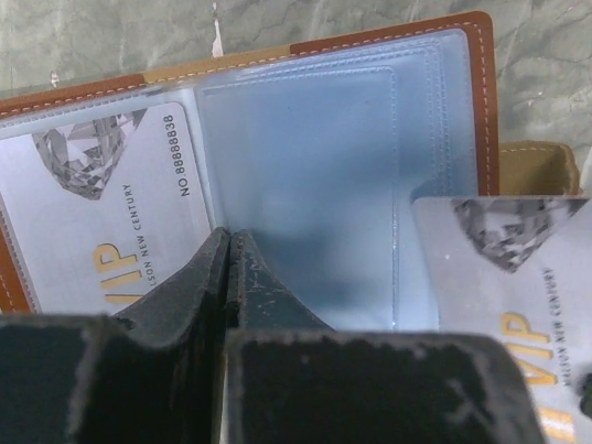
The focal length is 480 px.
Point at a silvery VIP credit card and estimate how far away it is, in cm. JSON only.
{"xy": [95, 180], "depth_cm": 13.5}
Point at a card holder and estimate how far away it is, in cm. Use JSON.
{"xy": [329, 130], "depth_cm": 13.8}
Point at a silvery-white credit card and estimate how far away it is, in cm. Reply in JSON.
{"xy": [542, 262], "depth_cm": 11.9}
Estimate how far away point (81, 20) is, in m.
0.134
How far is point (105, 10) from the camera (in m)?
0.134
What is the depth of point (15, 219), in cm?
13.7
